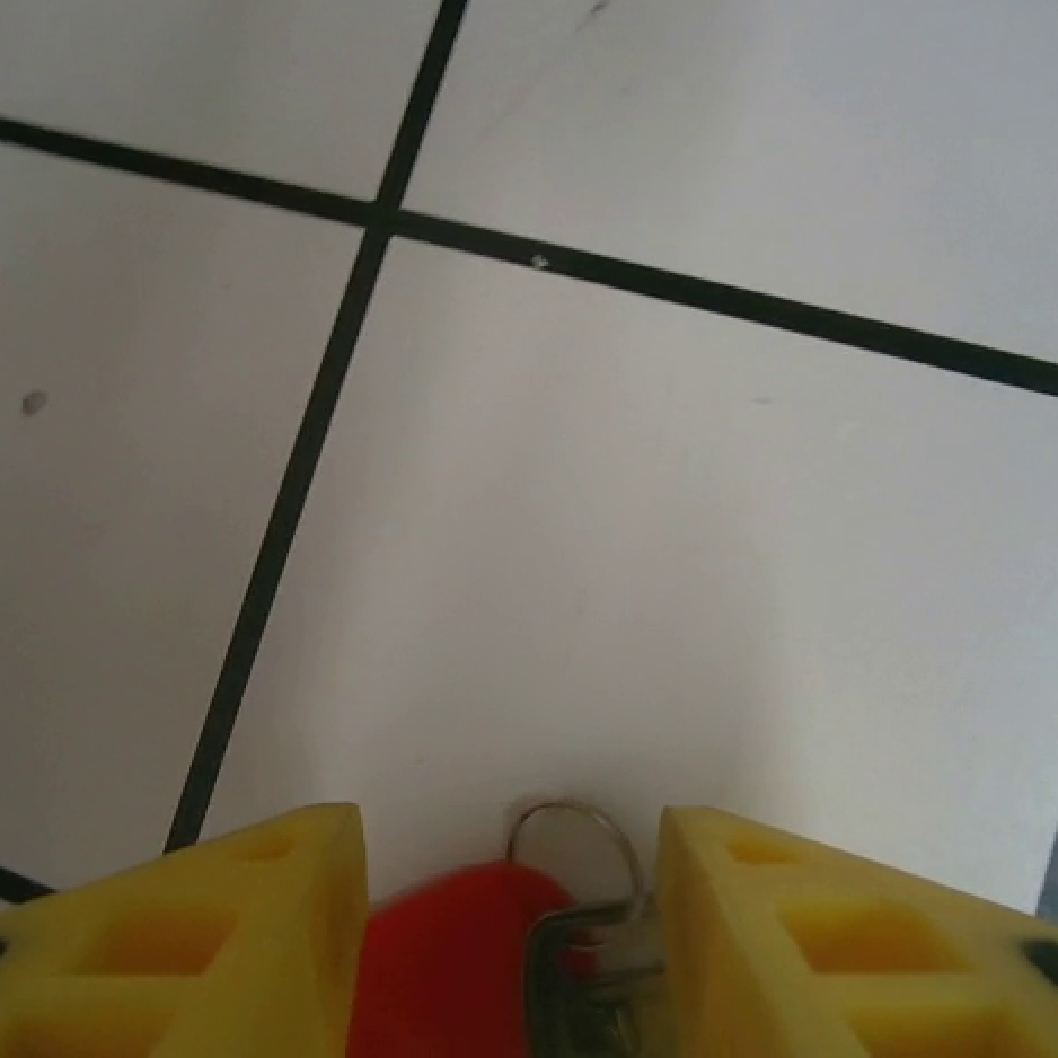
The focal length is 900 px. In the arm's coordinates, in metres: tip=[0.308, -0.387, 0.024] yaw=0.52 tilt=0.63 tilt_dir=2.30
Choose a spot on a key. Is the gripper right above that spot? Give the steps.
Key: at (447, 968)
Going straight down, the gripper lands at: (528, 822)
Gap right in the image ≈ -0.009 m
Gap up in the image ≈ -0.016 m
Image right, in the arm's axes = (cos(yaw), sin(yaw)) = (cos(0.52), sin(0.52)) = (0.868, 0.497)
Image up, in the arm's axes = (-sin(yaw), cos(yaw)) = (-0.497, 0.868)
Move = gap right × image right + gap up × image up = -0.009 × (0.868, 0.497) + (-0.016) × (-0.497, 0.868) = (0.000, -0.018) m
Target = tip + move = (0.308, -0.387) + (0.000, -0.018) = (0.308, -0.405) m
Distance to move = √(0.000² + (-0.018)²) = 0.018 m
Lined up (within 0.02 m)? 0.018 < 0.02, so yes
